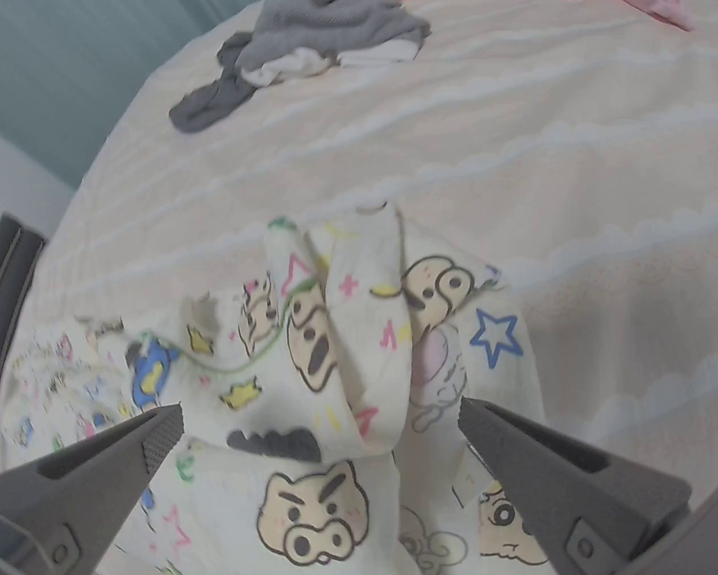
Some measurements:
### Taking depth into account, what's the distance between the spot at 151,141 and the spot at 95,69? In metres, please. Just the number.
1.406

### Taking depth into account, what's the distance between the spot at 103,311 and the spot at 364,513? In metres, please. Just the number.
0.329

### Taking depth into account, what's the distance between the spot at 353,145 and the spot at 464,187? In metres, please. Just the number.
0.099

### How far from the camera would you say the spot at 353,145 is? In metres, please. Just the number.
0.218

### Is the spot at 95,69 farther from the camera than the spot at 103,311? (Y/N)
Y

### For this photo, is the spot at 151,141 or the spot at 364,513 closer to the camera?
spot at 364,513

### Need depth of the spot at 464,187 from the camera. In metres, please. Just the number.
0.169

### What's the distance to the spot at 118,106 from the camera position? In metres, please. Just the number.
1.144

